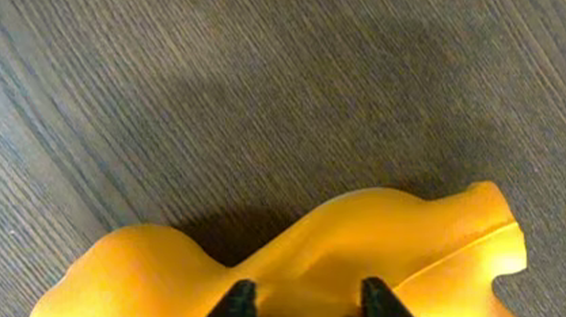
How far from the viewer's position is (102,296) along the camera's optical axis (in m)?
0.118

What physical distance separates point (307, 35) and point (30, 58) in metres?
0.100

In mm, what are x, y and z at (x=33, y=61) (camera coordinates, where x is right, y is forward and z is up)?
(-89, 163, 35)

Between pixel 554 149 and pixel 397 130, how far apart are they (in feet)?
0.215

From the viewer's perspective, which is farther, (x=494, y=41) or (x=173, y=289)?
(x=494, y=41)

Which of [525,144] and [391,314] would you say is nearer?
[391,314]

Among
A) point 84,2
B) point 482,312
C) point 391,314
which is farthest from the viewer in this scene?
point 84,2

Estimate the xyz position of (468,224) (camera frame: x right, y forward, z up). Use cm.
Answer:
(4.7, 10.9, -1.7)

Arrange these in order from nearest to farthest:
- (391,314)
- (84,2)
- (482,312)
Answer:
(391,314), (482,312), (84,2)

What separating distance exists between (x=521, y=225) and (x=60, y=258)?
0.178m

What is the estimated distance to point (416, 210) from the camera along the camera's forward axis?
11.1 centimetres

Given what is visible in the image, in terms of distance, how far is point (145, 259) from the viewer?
0.121 meters

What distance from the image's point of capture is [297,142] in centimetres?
16.7

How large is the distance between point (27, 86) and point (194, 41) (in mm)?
62

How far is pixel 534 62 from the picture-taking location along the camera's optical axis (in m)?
0.166

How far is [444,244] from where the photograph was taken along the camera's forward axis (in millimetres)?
108

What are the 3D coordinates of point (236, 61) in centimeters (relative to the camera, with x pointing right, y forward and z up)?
(-1.7, 16.4, 3.6)

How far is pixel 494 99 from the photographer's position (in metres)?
0.167

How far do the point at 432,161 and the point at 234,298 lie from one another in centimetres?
11.1

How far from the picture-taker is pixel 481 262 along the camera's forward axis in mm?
109

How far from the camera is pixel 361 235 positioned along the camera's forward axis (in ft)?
0.354

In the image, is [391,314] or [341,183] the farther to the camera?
[341,183]
